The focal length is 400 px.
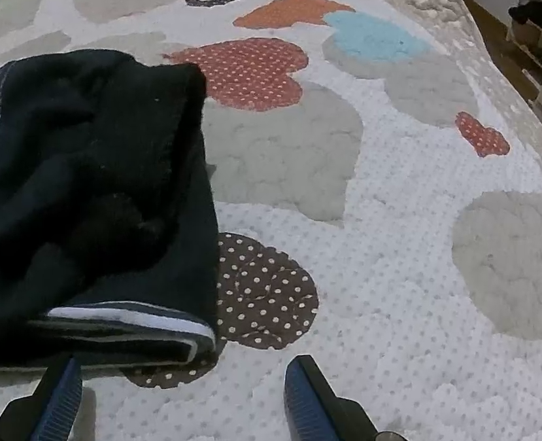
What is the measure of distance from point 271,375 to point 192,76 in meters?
0.116

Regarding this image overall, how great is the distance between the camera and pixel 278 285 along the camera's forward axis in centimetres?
15.3

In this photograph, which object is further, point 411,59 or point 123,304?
point 411,59

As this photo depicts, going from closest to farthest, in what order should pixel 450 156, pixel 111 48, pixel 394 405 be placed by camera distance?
pixel 394 405
pixel 450 156
pixel 111 48

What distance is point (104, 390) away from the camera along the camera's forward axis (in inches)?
4.60

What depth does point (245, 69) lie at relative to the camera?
0.256 metres

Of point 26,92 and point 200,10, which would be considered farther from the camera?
point 200,10

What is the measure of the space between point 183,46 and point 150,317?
225 millimetres

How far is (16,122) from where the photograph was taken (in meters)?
0.134

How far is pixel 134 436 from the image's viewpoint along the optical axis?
0.109m

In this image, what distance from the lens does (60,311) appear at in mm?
107

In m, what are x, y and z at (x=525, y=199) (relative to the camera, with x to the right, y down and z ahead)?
(0.159, -0.016, 0.212)

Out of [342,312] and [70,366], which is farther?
[342,312]

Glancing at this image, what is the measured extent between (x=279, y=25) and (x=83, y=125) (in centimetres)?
22.3

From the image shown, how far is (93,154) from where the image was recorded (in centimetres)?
12.4

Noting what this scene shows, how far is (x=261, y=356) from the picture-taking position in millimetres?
133

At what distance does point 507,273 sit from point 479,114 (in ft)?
0.459

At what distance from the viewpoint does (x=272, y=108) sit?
9.06 inches

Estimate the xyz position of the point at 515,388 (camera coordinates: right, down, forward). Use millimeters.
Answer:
(105, 64, 133)

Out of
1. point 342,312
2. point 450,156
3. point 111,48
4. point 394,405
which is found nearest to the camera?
point 394,405

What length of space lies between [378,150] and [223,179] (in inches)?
3.52

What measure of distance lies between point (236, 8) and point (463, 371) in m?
0.341

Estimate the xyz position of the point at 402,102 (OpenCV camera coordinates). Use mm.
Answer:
(90, -78, 251)
